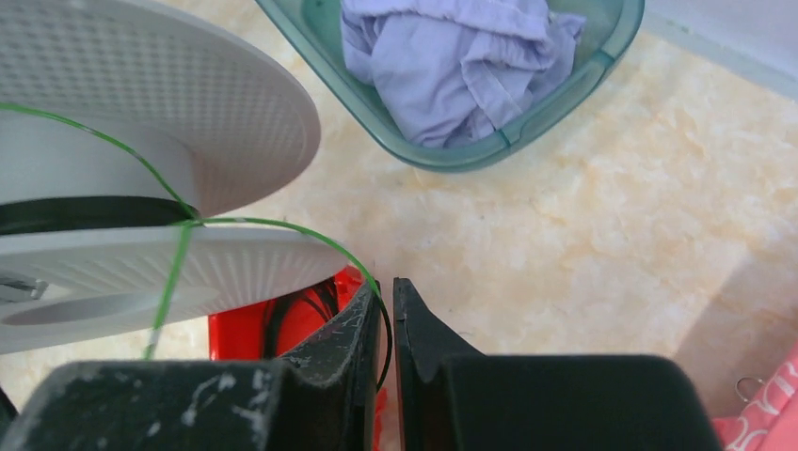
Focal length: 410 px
my fingertips and the white perforated spool at <123, 61>, less than 6.4cm apart?

no

